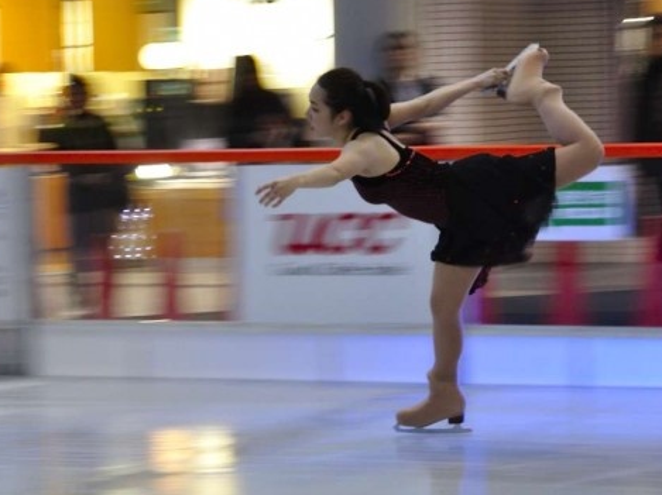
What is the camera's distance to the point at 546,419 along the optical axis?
46.1ft

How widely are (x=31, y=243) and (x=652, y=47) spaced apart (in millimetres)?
4531

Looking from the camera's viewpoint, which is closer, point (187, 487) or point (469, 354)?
point (187, 487)

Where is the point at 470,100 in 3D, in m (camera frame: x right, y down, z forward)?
(1.14, -1.20, 24.49)

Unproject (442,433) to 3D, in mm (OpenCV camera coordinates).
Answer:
(505, 844, 13563)

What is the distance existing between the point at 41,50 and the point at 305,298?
43.9 feet

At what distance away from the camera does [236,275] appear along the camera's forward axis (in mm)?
16158

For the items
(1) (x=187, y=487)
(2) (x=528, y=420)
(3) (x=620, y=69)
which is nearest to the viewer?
(1) (x=187, y=487)

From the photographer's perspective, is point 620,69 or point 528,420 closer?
point 528,420

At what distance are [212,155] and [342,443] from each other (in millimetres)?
3187

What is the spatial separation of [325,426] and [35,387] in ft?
9.08

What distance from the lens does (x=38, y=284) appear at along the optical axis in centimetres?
1673

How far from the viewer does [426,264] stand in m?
15.6

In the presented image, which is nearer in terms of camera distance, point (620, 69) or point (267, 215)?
point (267, 215)

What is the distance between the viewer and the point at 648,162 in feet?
49.4

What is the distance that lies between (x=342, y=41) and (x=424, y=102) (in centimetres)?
986

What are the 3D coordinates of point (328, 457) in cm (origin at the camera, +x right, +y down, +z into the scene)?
(-1, 90, 1277)

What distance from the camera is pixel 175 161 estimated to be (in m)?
16.1

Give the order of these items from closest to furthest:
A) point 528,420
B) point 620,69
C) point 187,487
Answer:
point 187,487, point 528,420, point 620,69

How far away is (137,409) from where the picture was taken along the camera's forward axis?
15.0m

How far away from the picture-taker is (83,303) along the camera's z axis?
657 inches

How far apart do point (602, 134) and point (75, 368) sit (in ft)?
31.3

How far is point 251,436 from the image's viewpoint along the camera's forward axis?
13.6 m
